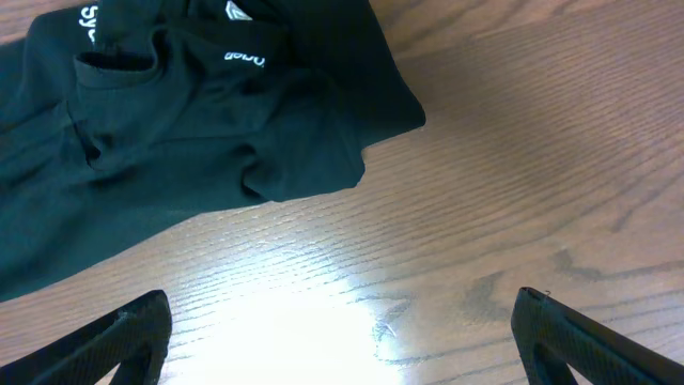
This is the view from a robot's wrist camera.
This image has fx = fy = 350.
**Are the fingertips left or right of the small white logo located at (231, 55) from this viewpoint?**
right

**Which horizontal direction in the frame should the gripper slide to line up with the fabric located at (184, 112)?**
left

